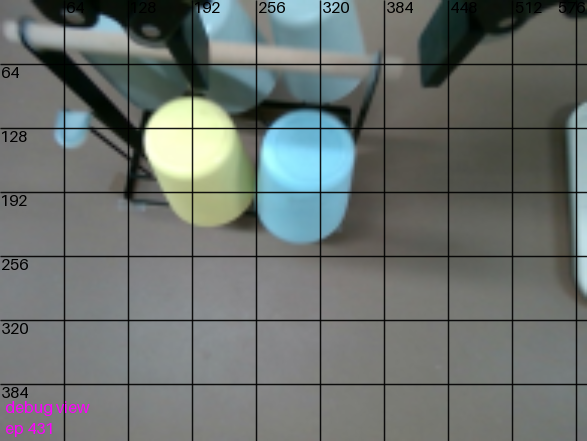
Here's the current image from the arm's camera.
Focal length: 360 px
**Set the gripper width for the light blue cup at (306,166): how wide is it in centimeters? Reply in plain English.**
For the light blue cup at (306,166), the width is 6.0 cm.

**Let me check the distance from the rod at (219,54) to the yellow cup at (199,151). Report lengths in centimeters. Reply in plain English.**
A straight line from the rod at (219,54) to the yellow cup at (199,151) would be 5.8 cm long.

